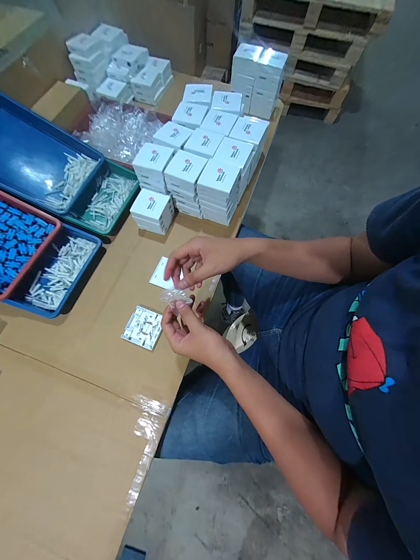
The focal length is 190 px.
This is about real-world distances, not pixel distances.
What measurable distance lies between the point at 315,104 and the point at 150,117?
1949 millimetres

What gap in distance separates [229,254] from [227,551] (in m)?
1.413

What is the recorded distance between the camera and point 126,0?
2.201 ft

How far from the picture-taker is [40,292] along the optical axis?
0.498 m

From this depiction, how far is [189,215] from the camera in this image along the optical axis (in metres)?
0.612

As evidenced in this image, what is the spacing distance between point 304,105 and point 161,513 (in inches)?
121.93

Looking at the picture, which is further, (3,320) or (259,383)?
(3,320)

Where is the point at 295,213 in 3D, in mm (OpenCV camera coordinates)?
(686, -534, 1530)

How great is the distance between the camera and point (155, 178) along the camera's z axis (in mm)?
509

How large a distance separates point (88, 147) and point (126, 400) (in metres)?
0.719

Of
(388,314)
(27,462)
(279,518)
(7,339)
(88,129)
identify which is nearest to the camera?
(388,314)

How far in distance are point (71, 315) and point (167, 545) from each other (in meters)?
1.216

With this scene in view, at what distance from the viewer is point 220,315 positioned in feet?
3.769

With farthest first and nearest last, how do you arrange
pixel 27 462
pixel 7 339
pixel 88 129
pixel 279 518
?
pixel 279 518, pixel 88 129, pixel 7 339, pixel 27 462

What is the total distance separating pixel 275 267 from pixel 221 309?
2.581 feet

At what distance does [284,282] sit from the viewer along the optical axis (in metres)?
0.471

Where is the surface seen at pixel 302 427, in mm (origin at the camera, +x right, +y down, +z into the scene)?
(145, 231, 299)

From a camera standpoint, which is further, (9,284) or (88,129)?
(88,129)

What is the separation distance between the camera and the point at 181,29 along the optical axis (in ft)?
2.303

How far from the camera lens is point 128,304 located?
1.909 feet

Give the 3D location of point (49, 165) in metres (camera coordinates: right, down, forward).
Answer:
(-0.467, -0.335, 0.558)

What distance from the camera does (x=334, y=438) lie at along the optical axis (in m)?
0.301

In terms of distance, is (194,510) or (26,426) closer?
(26,426)
